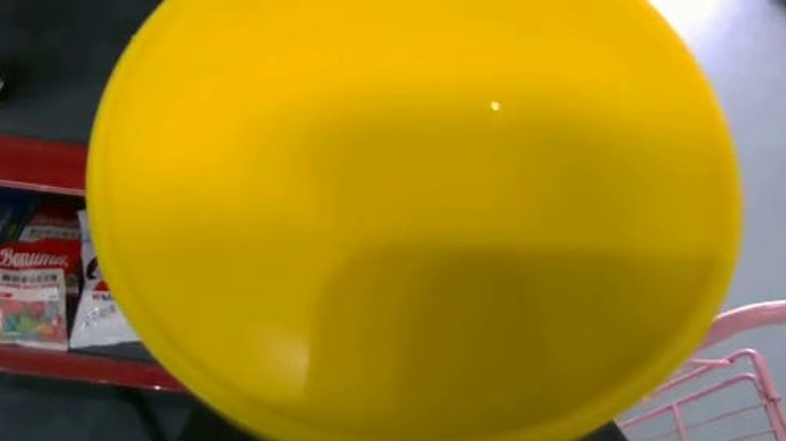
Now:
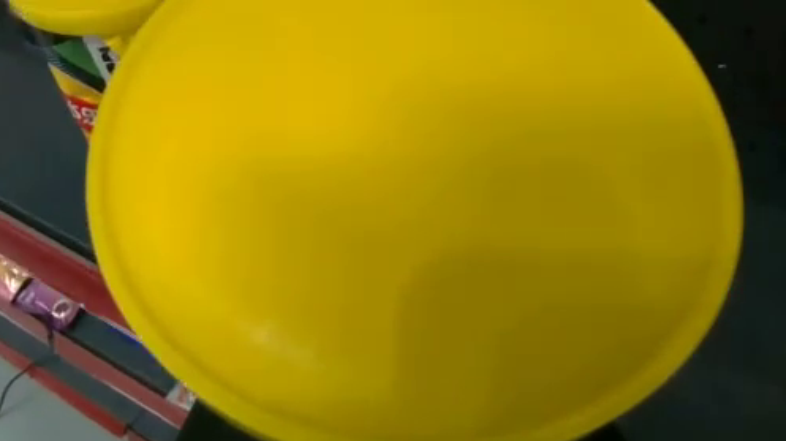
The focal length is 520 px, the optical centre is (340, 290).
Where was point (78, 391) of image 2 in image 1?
out of view
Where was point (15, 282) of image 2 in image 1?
out of view
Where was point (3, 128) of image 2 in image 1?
out of view
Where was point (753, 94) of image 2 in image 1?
out of view
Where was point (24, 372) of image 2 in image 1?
out of view
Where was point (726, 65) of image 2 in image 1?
out of view
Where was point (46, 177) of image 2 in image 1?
out of view
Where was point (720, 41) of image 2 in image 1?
out of view
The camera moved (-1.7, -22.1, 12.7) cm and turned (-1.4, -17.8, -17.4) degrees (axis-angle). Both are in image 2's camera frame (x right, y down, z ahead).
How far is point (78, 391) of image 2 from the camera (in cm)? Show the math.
In image 1: out of view, so can't triangulate
Estimated depth ≈ 116.9 cm
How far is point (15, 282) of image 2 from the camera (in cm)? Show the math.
In image 1: out of view, so can't triangulate
Estimated depth ≈ 82.8 cm
